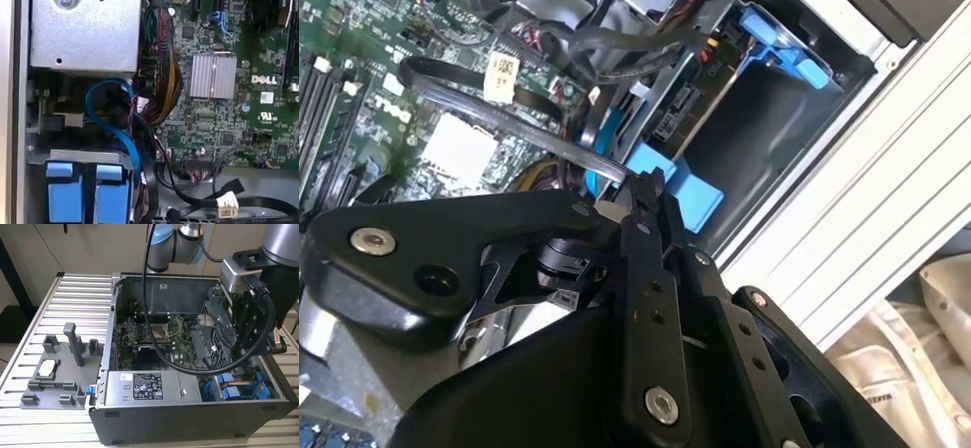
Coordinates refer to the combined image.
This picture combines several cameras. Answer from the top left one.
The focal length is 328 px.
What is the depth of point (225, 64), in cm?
32.0
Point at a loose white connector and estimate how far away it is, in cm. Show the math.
Location: (226, 203)
Endpoints: (216, 206), (237, 204)
Apparent size = √((237 - 216)² + (206 - 204)²) = 21 px
Actual size ≈ 2.0 cm
Depth = focal length · actual size / apparent size = 328 · 2.0 / 21 = 31.2 cm
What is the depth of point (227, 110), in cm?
33.5
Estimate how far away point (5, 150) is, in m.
0.365
